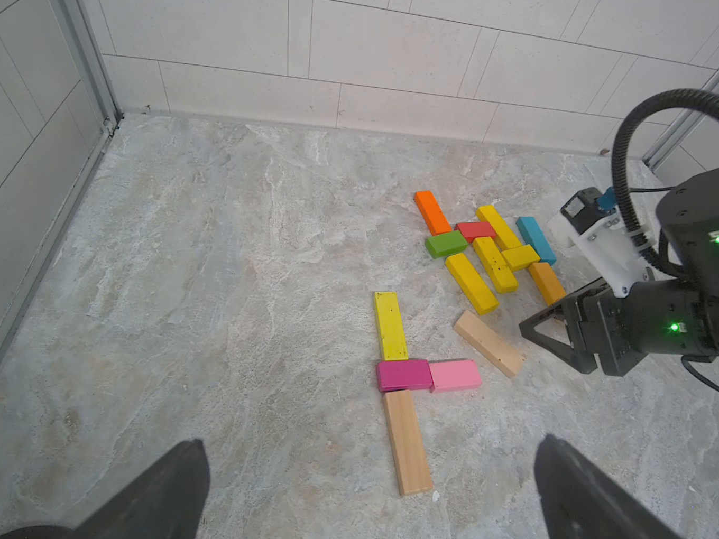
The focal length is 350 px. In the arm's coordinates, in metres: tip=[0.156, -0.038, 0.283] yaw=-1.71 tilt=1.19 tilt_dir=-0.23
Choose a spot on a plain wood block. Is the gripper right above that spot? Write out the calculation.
Plain wood block: at (478, 333)
Going straight down, the gripper lands at: (310, 535)
Offset right in the picture ~ 0.185 m
Offset up in the picture ~ 0.187 m
Picture right, in the arm's axes = (cos(yaw), sin(yaw)) = (cos(-1.71), sin(-1.71)) = (-0.139, -0.990)
Picture up, in the arm's axes = (-sin(yaw), cos(yaw)) = (0.990, -0.139)
Move = offset right * picture right + offset up * picture up = 0.185 * (-0.139, -0.990) + 0.187 * (0.990, -0.139) = (0.159, -0.209) m
Goal = tip + move = (0.156, -0.038) + (0.159, -0.209) = (0.315, -0.247) m
Length of the move = sqrt(0.159**2 + (-0.209)**2) = 0.263 m
Lined up (within 0.02 m)? 0.263 >= 0.02, so no
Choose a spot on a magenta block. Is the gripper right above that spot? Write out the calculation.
Magenta block: at (400, 375)
Going straight down, the gripper lands at: (310, 535)
Offset right in the picture ~ 0.083 m
Offset up in the picture ~ 0.132 m
Picture right, in the arm's axes = (cos(yaw), sin(yaw)) = (cos(-1.71), sin(-1.71)) = (-0.139, -0.990)
Picture up, in the arm's axes = (-sin(yaw), cos(yaw)) = (0.990, -0.139)
Move = offset right * picture right + offset up * picture up = 0.083 * (-0.139, -0.990) + 0.132 * (0.990, -0.139) = (0.119, -0.101) m
Goal = tip + move = (0.156, -0.038) + (0.119, -0.101) = (0.275, -0.139) m
Length of the move = sqrt(0.119**2 + (-0.101)**2) = 0.156 m
Lined up (within 0.02 m)? 0.156 >= 0.02, so no
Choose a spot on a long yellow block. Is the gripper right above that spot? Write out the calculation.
Long yellow block: at (478, 291)
Going straight down, the gripper lands at: (310, 535)
Offset right in the picture ~ 0.194 m
Offset up in the picture ~ 0.244 m
Picture right, in the arm's axes = (cos(yaw), sin(yaw)) = (cos(-1.71), sin(-1.71)) = (-0.139, -0.990)
Picture up, in the arm's axes = (-sin(yaw), cos(yaw)) = (0.990, -0.139)
Move = offset right * picture right + offset up * picture up = 0.194 * (-0.139, -0.990) + 0.244 * (0.990, -0.139) = (0.215, -0.226) m
Goal = tip + move = (0.156, -0.038) + (0.215, -0.226) = (0.371, -0.264) m
Length of the move = sqrt(0.215**2 + (-0.226)**2) = 0.312 m
Lined up (within 0.02 m)? 0.312 >= 0.02, so no
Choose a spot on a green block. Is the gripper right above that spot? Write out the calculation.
Green block: at (449, 243)
Going straight down, the gripper lands at: (310, 535)
Offset right in the picture ~ 0.164 m
Offset up in the picture ~ 0.319 m
Picture right, in the arm's axes = (cos(yaw), sin(yaw)) = (cos(-1.71), sin(-1.71)) = (-0.139, -0.990)
Picture up, in the arm's axes = (-sin(yaw), cos(yaw)) = (0.990, -0.139)
Move = offset right * picture right + offset up * picture up = 0.164 * (-0.139, -0.990) + 0.319 * (0.990, -0.139) = (0.293, -0.207) m
Goal = tip + move = (0.156, -0.038) + (0.293, -0.207) = (0.449, -0.245) m
Length of the move = sqrt(0.293**2 + (-0.207)**2) = 0.359 m
Lined up (within 0.02 m)? 0.359 >= 0.02, so no
